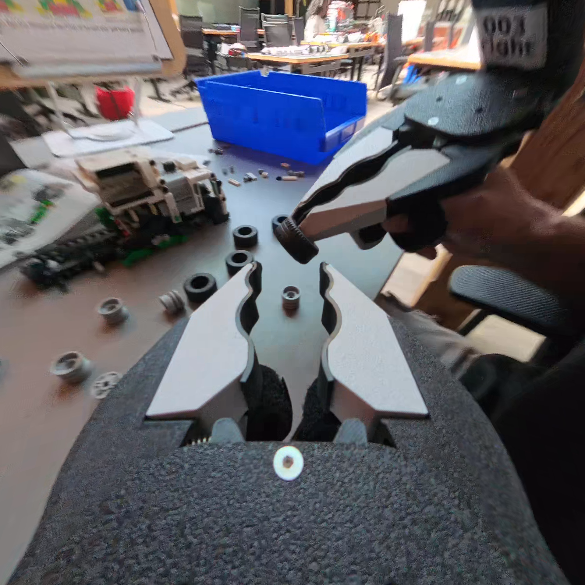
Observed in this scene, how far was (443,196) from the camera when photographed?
0.137 metres

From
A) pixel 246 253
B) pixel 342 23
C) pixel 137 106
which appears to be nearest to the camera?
pixel 246 253

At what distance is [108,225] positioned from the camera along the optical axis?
0.287m

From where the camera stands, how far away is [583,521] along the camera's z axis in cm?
12.9

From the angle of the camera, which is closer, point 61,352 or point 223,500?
point 223,500

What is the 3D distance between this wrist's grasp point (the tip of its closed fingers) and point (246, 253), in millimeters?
123

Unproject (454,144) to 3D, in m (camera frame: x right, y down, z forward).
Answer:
(0.093, -0.085, 0.140)

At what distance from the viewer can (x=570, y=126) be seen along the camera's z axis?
50.5 cm

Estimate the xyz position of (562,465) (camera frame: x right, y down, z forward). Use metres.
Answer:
(0.162, 0.103, 0.147)

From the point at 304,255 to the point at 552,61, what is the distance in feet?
0.524

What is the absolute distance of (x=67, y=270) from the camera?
24.4 centimetres

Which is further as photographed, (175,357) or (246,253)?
(246,253)

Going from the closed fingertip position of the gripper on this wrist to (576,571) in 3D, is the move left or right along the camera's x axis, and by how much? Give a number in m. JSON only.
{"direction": "right", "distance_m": 0.141}

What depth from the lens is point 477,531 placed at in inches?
1.63

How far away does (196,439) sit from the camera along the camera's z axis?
0.197 ft

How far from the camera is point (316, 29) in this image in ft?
11.835

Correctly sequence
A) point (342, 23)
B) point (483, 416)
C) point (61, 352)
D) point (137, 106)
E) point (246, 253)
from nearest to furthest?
point (483, 416)
point (61, 352)
point (246, 253)
point (137, 106)
point (342, 23)

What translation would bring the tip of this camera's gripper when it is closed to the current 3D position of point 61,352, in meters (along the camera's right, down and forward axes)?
(-0.181, 0.061, 0.040)

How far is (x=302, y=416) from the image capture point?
0.168 m

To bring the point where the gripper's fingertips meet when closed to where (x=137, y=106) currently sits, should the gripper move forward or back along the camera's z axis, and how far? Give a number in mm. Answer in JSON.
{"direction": "forward", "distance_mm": 380}

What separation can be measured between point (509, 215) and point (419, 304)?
860 millimetres

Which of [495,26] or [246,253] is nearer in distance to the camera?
[495,26]

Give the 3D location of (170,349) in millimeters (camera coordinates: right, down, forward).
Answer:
(-40, 19, 81)

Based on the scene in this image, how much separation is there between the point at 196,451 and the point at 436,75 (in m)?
3.186

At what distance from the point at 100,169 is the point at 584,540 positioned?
407mm

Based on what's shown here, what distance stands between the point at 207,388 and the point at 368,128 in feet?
0.654

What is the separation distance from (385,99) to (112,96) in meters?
3.269
